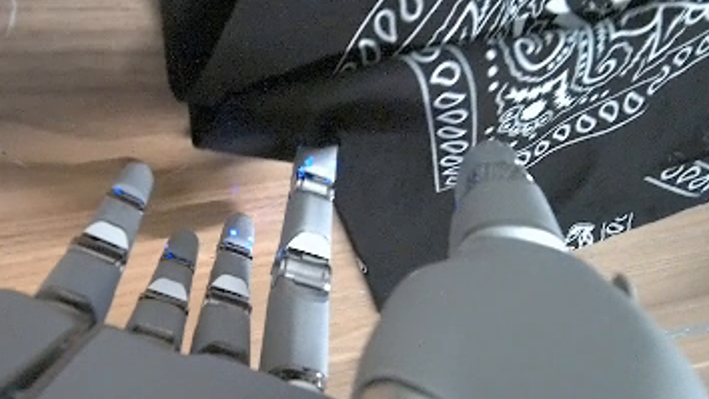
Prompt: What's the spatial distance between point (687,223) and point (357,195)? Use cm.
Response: 25.2 cm

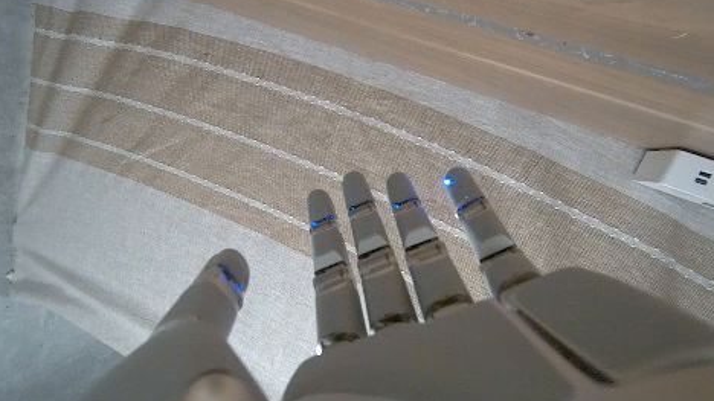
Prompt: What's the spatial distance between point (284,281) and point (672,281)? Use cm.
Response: 64.1 cm

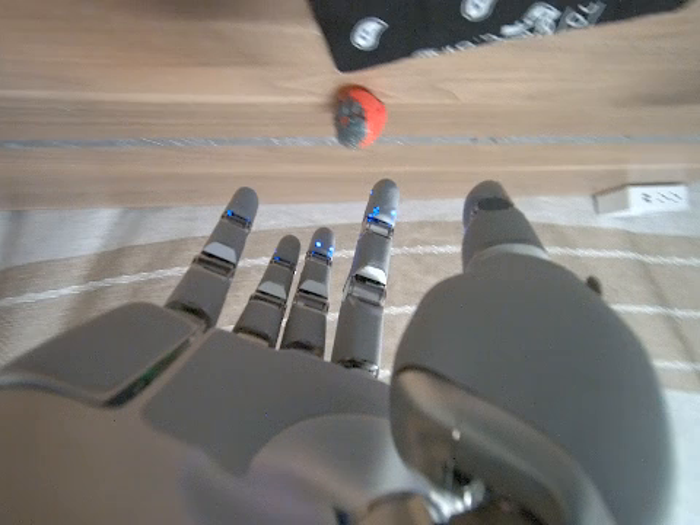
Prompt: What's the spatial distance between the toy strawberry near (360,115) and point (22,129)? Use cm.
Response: 30.3 cm

